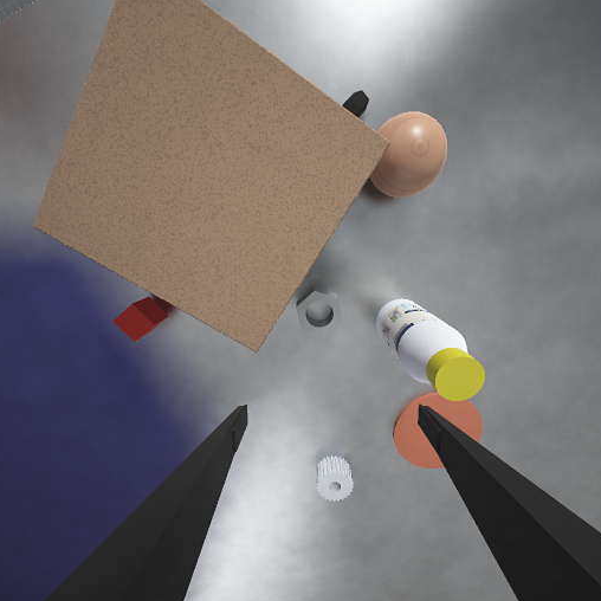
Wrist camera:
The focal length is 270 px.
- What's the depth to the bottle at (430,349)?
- 6.9 in
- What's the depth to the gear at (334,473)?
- 11.3 in
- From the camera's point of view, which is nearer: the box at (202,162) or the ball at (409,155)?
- The box
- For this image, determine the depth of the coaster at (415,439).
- 11.6 in
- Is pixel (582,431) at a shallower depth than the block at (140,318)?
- No
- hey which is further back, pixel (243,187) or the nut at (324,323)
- The nut at (324,323)
